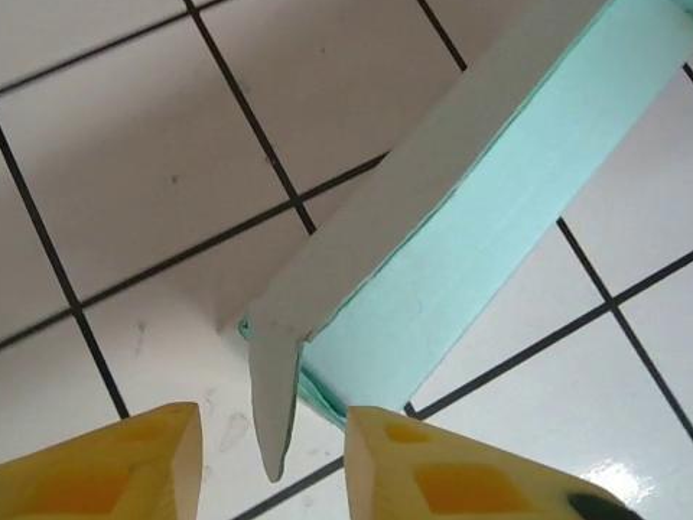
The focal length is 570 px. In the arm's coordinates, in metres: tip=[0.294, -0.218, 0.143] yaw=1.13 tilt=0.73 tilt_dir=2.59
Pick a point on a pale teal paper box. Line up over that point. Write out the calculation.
Pale teal paper box: at (361, 315)
Going straight down, the gripper lands at: (238, 400)
Offset right in the image ≈ 0.027 m
Offset up in the image ≈ 0.024 m
Image right, in the arm's axes = (cos(yaw), sin(yaw)) = (cos(1.13), sin(1.13)) = (0.427, 0.904)
Image up, in the arm's axes = (-sin(yaw), cos(yaw)) = (-0.904, 0.427)
Move = offset right × image right + offset up × image up = 0.027 × (0.427, 0.904) + 0.024 × (-0.904, 0.427) = (-0.010, 0.035) m
Goal = tip + move = (0.294, -0.218) + (-0.010, 0.035) = (0.284, -0.183) m
Length of the move = √((-0.010)² + 0.035²) = 0.036 m
Lined up already (within 0.02 m)? 0.036 ≥ 0.02, so no
